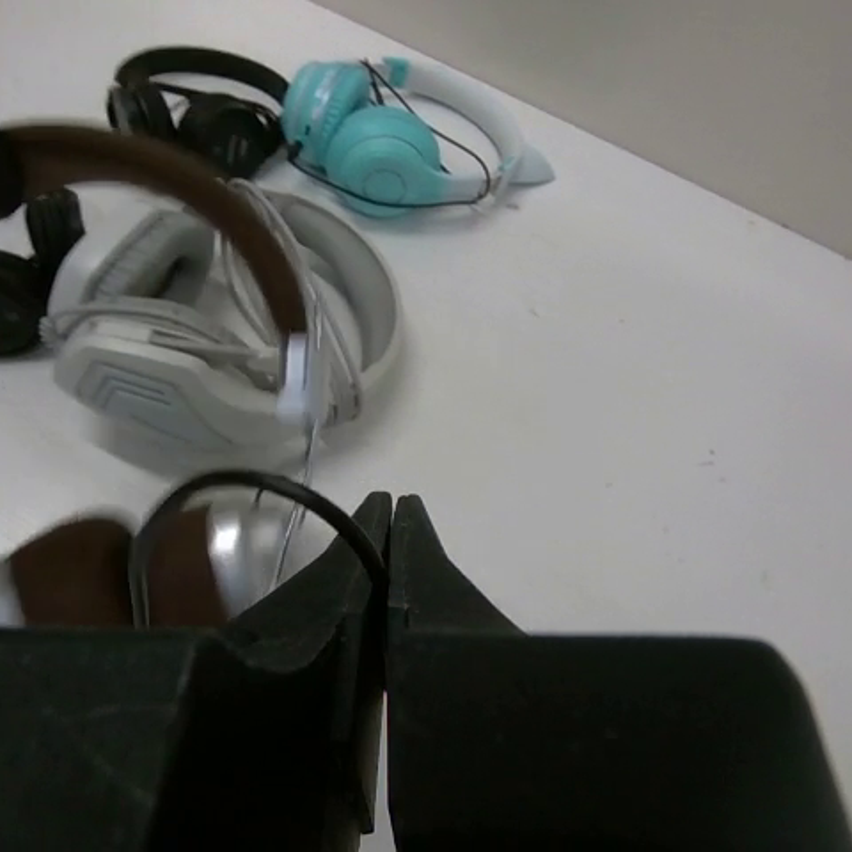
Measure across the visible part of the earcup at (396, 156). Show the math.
True size ≈ 8.8 cm
Opposite edges: (330, 179), (438, 143)
Apparent size = √((438 − 330)² + (179 − 143)²) = 114 px
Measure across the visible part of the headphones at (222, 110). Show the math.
True size ≈ 15.1 cm
Opposite edges: (117, 68), (280, 134)
Apparent size = √((280 − 117)² + (134 − 68)²) = 176 px
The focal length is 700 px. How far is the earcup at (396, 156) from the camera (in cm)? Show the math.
Depth = focal length × true size / apparent size = 700 × 8.8 / 114 = 54.0 cm
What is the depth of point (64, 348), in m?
0.374
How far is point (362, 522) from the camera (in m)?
0.127
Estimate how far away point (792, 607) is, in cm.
45.0
